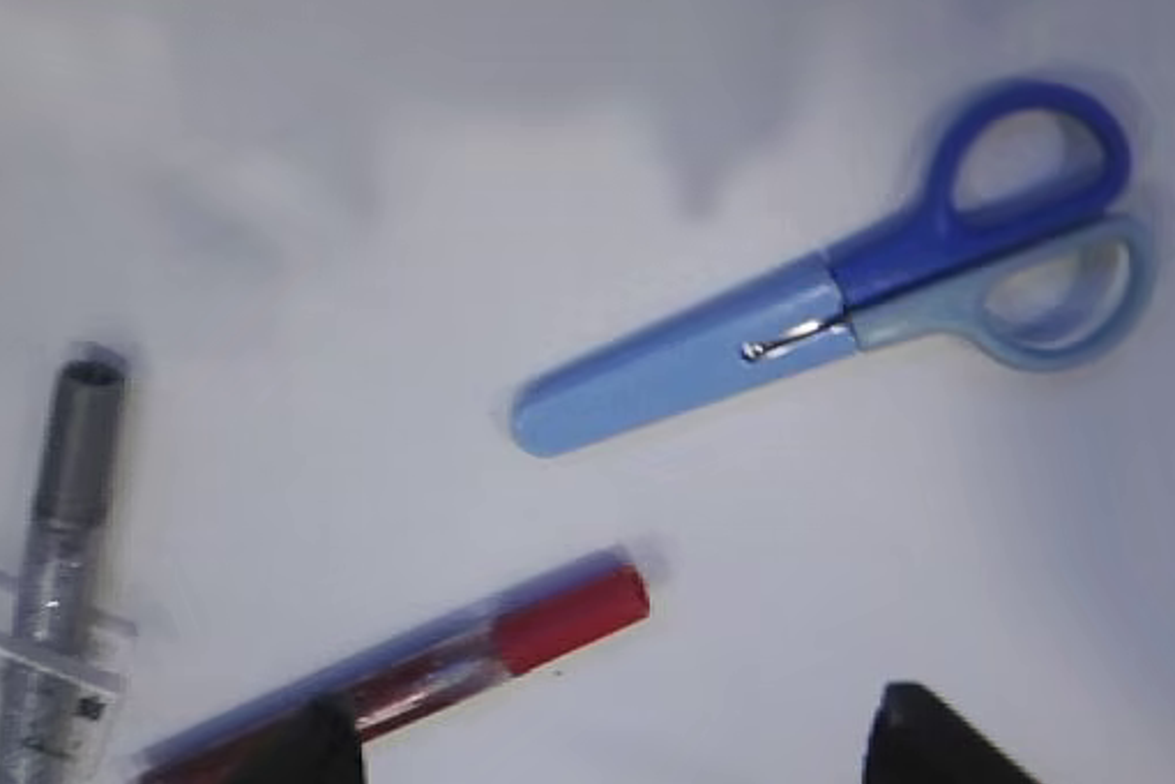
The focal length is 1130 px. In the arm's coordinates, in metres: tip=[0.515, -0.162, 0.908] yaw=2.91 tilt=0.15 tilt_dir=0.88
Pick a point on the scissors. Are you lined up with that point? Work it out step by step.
Scissors: pixel (844, 307)
Going straight down, the gripper lands at: (634, 298)
Offset right in the picture: about 0.040 m
Offset up in the picture: about 0.001 m
Picture right, in the arm's axes = (cos(yaw), sin(yaw)) = (cos(2.91), sin(2.91)) = (-0.973, 0.230)
Picture up, in the arm's axes = (-sin(yaw), cos(yaw)) = (-0.230, -0.973)
Move = offset right * picture right + offset up * picture up = 0.040 * (-0.973, 0.230) + 0.001 * (-0.230, -0.973) = (-0.039, 0.008) m
New position = tip + move = (0.515, -0.162) + (-0.039, 0.008) = (0.476, -0.154) m
Length of the move = sqrt((-0.039)^2 + 0.008^2) = 0.040 m
Lined up (within 0.02 m)? 0.040 >= 0.02, so no
